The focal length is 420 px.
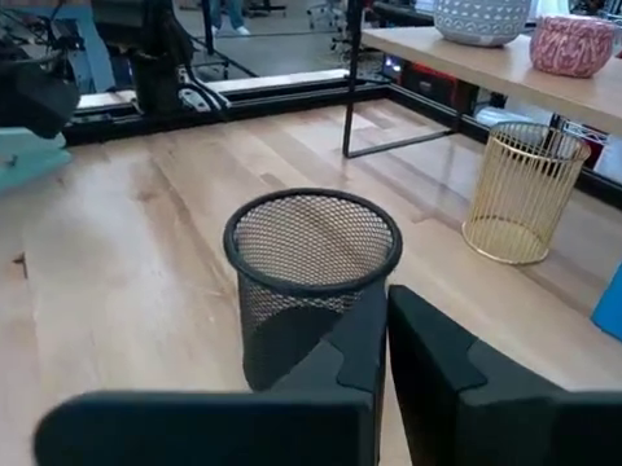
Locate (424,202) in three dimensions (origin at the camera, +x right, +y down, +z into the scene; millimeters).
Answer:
(122, -33, 440)

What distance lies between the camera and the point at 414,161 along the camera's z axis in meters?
0.525

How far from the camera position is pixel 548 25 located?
0.312 meters

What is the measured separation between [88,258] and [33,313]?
0.062m

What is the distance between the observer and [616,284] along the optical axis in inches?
10.87

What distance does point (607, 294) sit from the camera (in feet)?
0.929

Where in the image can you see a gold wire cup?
(524, 193)

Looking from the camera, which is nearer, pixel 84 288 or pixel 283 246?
pixel 283 246

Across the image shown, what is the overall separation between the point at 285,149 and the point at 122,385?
1.159 ft

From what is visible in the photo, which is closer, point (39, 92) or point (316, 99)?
point (39, 92)

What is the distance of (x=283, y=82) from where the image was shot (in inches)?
28.73

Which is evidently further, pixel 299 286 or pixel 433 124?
pixel 433 124

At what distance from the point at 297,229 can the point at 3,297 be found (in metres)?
0.221

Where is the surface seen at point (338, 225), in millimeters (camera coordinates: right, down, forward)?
(18, -4, 255)

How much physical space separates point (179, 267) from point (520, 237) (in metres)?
0.284

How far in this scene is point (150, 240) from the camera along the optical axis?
1.229ft

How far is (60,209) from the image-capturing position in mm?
411

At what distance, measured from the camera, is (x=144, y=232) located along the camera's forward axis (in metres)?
0.383
